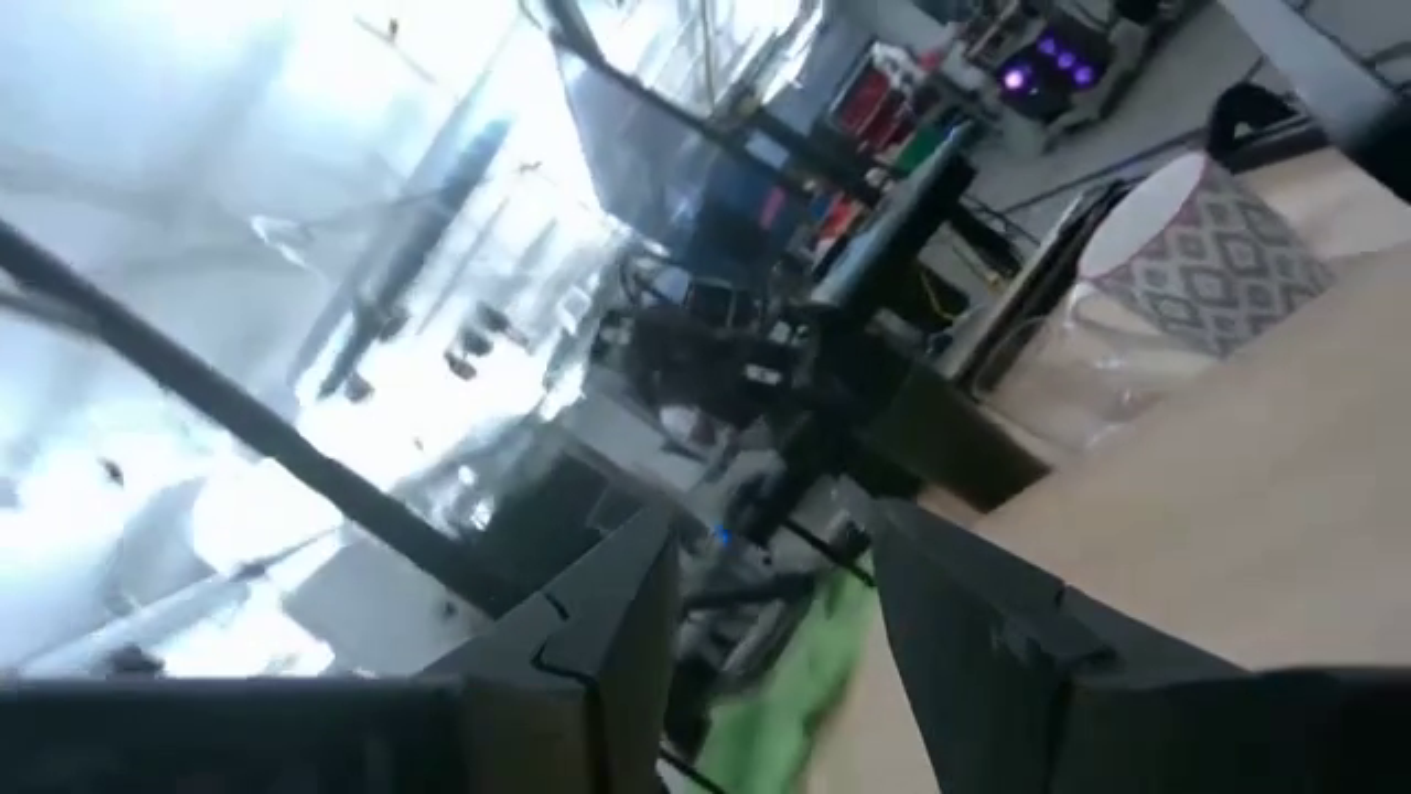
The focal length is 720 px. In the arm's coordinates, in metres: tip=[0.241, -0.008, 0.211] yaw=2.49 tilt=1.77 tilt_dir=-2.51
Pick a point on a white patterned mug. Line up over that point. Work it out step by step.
White patterned mug: at (1198, 256)
Spot straight below the gripper: below the image
Gap right in the image ≈ 0.215 m
Gap up in the image ≈ 0.253 m
Image right, in the arm's axes = (cos(yaw), sin(yaw)) = (cos(2.49), sin(2.49)) = (-0.795, 0.606)
Image up, in the arm's axes = (-sin(yaw), cos(yaw)) = (-0.606, -0.795)
Move = gap right × image right + gap up × image up = 0.215 × (-0.795, 0.606) + 0.253 × (-0.606, -0.795) = (-0.324, -0.071) m
Target = tip + move = (0.241, -0.008) + (-0.324, -0.071) = (-0.083, -0.079) m
Length of the move = √((-0.324)² + (-0.071)²) = 0.332 m
Lined up before moving (within 0.02 m)? 0.332 ≥ 0.02, so no
